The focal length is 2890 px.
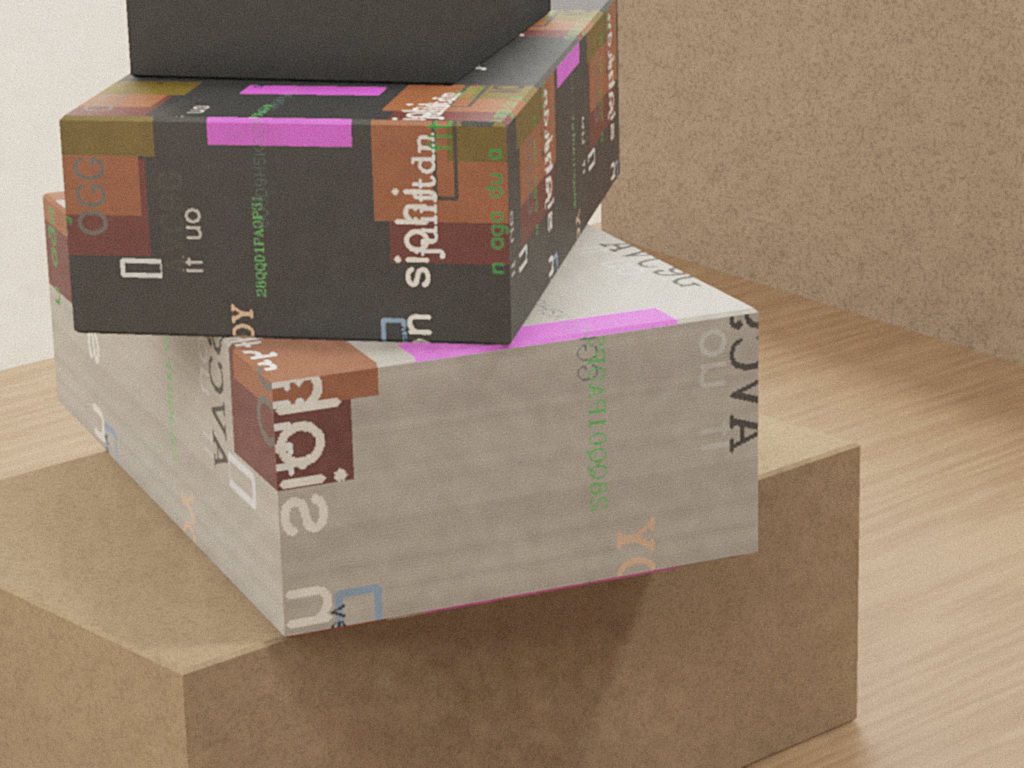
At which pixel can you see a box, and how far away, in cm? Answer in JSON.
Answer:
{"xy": [343, 196], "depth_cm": 54.5}

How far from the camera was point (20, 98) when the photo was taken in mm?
3379

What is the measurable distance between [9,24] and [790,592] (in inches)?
110.88

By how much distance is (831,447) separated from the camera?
648mm

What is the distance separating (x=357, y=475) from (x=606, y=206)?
1.888 feet

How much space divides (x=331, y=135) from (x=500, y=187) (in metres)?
0.033

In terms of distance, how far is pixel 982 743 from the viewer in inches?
25.91

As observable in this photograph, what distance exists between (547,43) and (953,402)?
0.329 meters

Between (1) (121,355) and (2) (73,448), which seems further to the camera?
(2) (73,448)

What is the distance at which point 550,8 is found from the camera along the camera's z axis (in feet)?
2.108

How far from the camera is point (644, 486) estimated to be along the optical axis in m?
0.569

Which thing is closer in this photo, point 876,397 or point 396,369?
point 396,369

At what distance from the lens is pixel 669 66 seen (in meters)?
1.060

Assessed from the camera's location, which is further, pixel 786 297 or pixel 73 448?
pixel 786 297

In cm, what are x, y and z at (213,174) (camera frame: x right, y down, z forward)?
(-5.7, -4.0, 54.8)

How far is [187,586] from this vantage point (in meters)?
0.575

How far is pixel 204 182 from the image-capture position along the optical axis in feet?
1.801

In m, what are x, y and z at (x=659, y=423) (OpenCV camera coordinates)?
(0.029, 0.008, 0.567)
